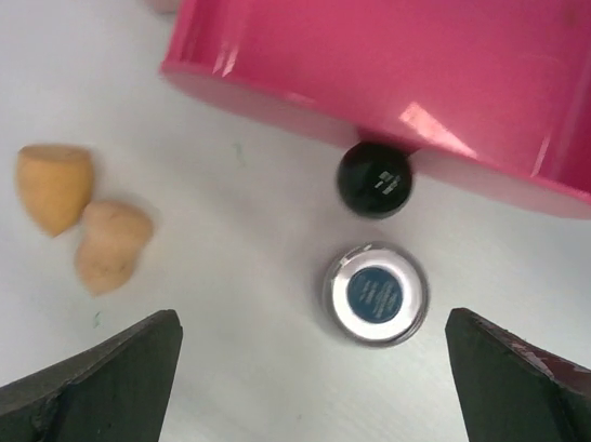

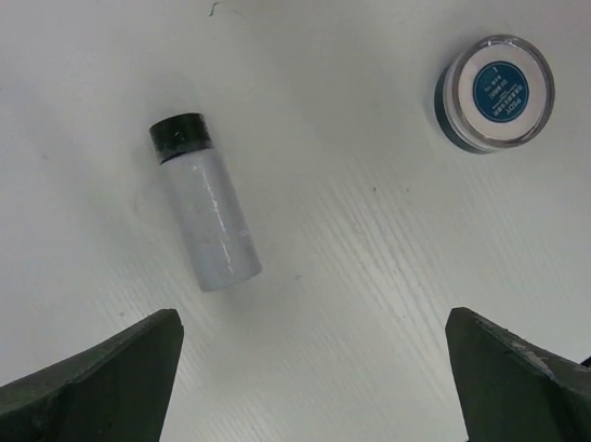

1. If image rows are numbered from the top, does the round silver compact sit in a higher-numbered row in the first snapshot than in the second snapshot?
Yes.
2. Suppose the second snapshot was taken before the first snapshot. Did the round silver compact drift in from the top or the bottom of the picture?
The top.
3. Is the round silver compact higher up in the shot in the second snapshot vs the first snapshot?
Yes.
